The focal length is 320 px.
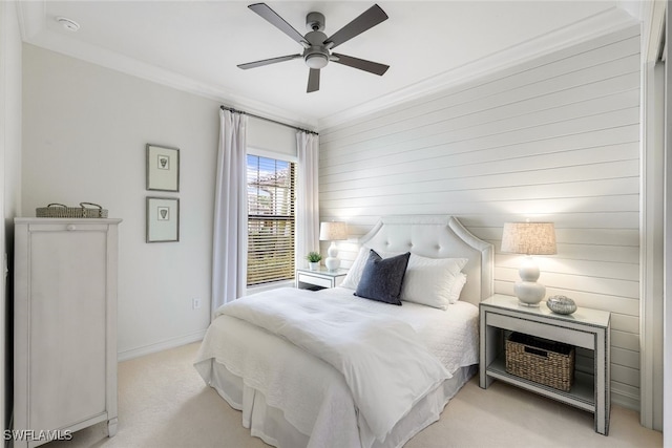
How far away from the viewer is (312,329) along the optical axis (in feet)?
6.05

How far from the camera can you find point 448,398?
91.3 inches

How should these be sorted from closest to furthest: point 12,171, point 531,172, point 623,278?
1. point 12,171
2. point 623,278
3. point 531,172

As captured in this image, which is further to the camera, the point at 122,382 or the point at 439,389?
the point at 122,382

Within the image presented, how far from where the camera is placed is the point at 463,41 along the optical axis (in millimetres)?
2602

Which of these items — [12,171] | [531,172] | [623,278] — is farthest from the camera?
[531,172]

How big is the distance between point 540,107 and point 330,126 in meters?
2.62

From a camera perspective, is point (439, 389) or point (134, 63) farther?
point (134, 63)

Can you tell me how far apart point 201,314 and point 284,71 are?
2728mm

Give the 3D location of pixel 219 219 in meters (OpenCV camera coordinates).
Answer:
(-1.30, -0.05, 3.54)

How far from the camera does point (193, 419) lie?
2.10 m

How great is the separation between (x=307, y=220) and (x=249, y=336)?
8.03ft

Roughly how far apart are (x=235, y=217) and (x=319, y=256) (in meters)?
1.19

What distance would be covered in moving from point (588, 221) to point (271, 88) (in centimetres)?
323

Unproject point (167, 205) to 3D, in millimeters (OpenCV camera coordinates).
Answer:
(-1717, -193, 3221)

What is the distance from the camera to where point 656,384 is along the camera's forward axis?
6.63 ft

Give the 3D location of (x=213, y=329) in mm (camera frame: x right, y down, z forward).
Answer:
(-931, 807, 2406)

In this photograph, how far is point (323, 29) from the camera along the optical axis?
7.84 ft

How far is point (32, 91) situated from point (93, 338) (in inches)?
81.3

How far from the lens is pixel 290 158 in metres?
4.37

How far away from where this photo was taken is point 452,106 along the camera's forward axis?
3.21 m

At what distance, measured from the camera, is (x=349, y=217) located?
13.9 ft

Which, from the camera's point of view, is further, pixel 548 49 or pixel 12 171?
pixel 548 49
